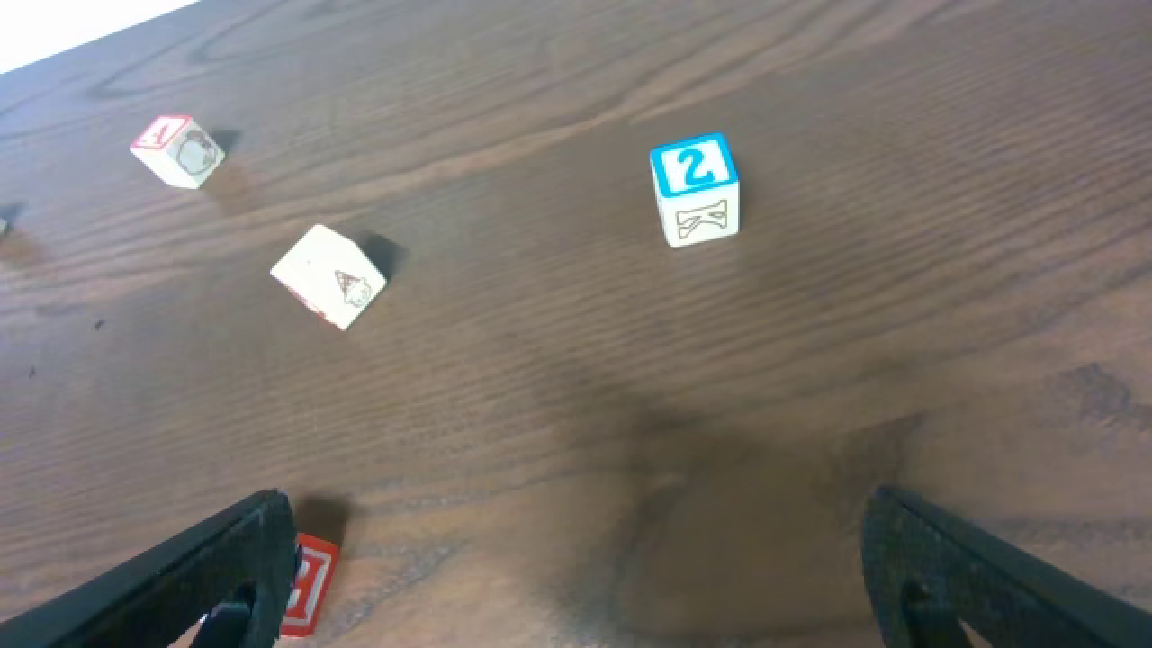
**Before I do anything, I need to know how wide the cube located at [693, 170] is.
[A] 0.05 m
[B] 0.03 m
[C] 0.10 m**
[B] 0.03 m

